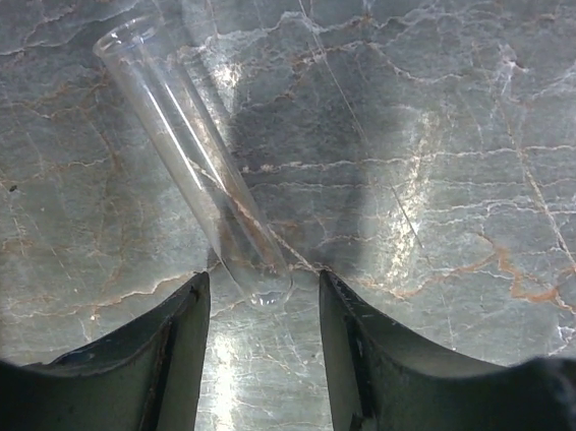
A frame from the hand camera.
- How far apart are the fingertips and the tube at (144,59)?
- 8.7 cm from the fingertips.
